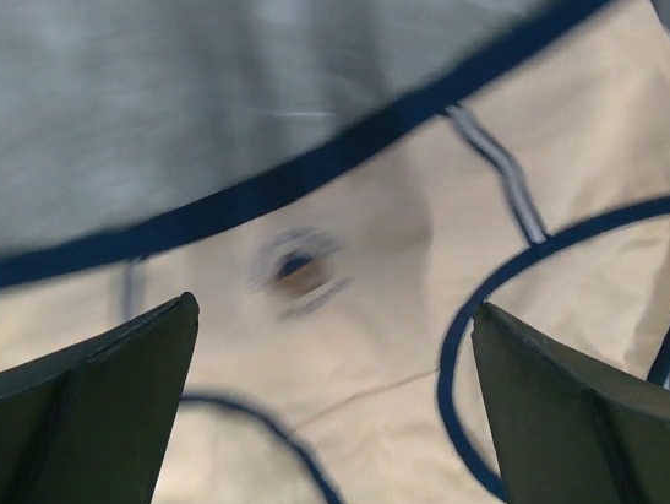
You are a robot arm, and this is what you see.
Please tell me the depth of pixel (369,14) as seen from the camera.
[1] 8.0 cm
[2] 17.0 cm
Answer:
[2]
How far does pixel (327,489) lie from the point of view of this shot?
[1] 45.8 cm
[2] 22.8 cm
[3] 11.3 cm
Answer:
[2]
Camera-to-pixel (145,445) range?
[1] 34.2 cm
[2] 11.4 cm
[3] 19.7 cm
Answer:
[2]
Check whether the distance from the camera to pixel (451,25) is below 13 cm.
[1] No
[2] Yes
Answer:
[1]
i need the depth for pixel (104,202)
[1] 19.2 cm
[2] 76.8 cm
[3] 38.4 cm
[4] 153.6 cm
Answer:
[1]
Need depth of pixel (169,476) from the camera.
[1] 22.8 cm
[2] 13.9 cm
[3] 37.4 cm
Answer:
[1]
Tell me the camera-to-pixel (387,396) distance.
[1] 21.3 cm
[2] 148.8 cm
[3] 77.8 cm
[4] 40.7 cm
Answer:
[1]
